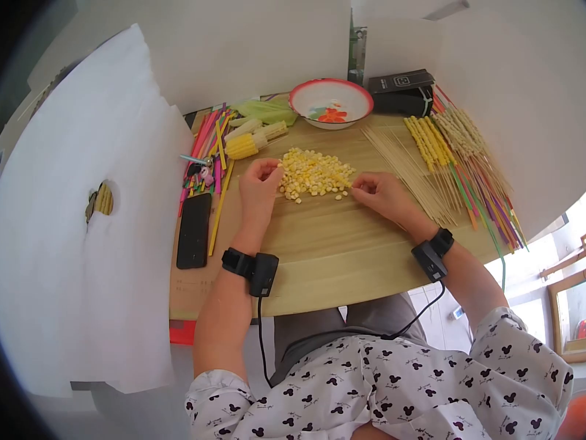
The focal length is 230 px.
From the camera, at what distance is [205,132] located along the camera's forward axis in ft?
1.824

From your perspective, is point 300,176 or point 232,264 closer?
point 232,264

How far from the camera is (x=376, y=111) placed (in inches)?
54.00

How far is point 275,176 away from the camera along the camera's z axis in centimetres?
39.5

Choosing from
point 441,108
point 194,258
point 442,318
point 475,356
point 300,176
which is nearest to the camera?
point 475,356

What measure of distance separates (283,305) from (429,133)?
0.515m

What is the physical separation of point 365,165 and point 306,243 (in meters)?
0.217

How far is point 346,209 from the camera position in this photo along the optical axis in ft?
1.408

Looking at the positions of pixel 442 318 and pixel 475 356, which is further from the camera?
pixel 442 318

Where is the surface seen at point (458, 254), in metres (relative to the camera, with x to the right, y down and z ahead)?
(0.266, 0.059, 0.289)

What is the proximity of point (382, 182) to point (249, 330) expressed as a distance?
0.339m

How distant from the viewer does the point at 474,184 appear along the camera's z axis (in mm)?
394

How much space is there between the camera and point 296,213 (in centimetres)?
44.3

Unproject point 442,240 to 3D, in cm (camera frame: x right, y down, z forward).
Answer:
(24.3, 3.4, 30.7)

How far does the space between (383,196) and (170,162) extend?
0.457 meters

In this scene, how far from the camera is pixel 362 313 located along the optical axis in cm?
50.7

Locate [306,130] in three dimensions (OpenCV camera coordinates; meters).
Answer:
(0.030, -0.225, 0.534)

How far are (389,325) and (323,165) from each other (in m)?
0.386

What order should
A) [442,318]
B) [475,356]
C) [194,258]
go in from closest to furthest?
1. [475,356]
2. [194,258]
3. [442,318]

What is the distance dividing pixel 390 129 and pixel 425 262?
364mm

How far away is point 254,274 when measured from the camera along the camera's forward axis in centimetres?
33.8

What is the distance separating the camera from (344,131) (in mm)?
516

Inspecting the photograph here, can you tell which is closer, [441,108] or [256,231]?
[256,231]
